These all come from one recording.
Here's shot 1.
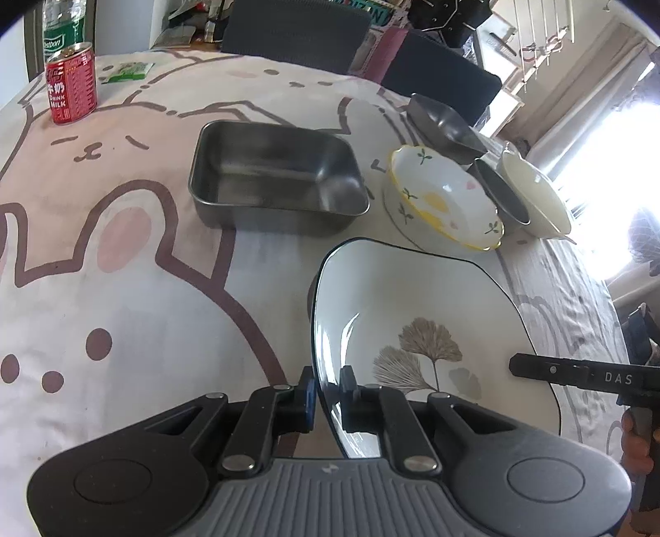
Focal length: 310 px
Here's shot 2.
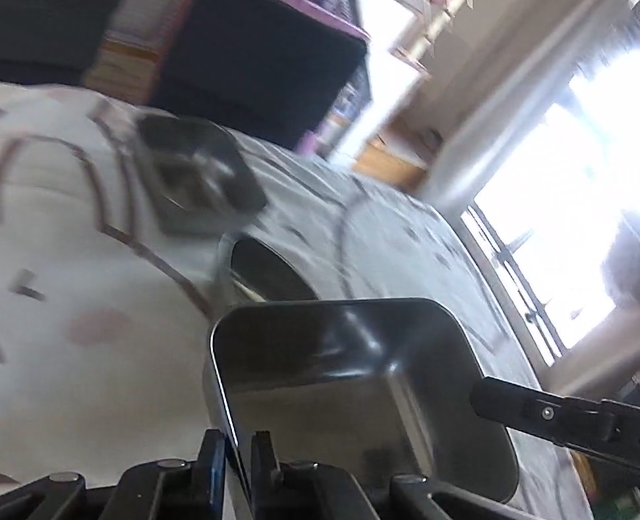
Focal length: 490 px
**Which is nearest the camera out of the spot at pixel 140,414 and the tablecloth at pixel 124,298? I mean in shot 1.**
spot at pixel 140,414

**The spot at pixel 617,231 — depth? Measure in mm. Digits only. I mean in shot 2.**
1603

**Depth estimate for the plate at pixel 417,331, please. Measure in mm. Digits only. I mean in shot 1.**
208

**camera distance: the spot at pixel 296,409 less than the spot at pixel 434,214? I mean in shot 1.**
Yes.

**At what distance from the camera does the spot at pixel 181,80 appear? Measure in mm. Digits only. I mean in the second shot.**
954

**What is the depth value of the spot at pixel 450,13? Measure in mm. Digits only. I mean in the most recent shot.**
2128

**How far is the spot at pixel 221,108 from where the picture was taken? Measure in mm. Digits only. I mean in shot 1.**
304

